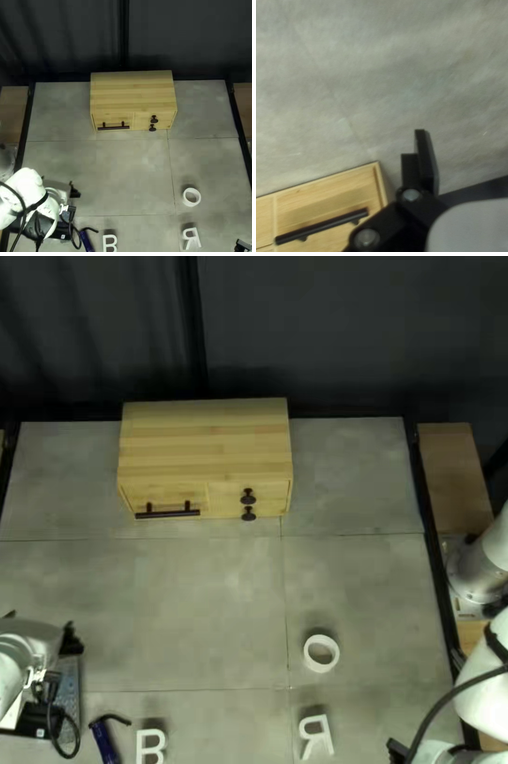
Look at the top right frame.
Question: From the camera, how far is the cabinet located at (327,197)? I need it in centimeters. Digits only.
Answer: 43.2

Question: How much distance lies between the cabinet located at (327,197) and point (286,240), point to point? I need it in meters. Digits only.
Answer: 0.079

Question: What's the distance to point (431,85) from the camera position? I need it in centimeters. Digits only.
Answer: 31.7

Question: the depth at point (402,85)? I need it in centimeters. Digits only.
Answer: 30.8

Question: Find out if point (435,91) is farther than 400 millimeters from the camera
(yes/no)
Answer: No.

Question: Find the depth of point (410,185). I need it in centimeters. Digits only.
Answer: 11.1

